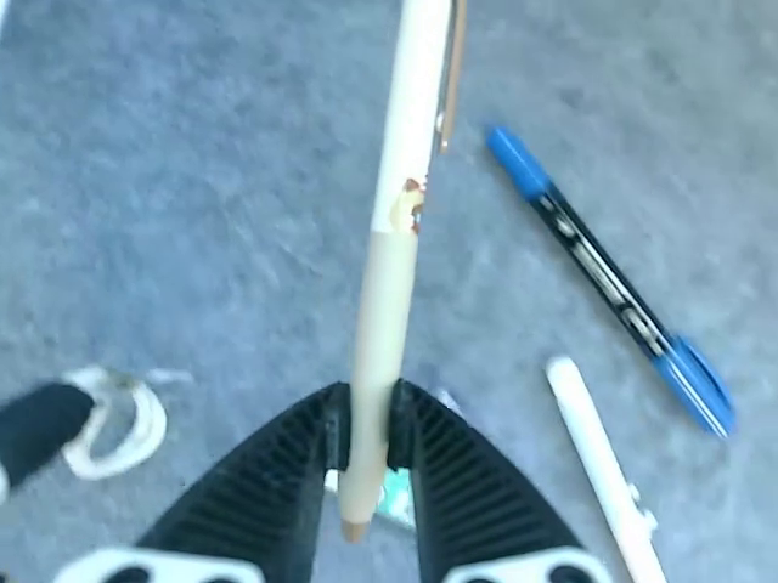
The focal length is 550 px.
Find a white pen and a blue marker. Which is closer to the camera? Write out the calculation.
White pen: at (597, 468), depth ≈ 20.9 cm
Blue marker: at (609, 286), depth ≈ 18.8 cm
Comparison: 18.8 < 20.9
Closer to the camera: blue marker
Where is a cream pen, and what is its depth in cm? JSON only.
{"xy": [395, 220], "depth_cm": 11.7}
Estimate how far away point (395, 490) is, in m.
0.204
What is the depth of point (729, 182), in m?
0.187
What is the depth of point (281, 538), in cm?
8.2
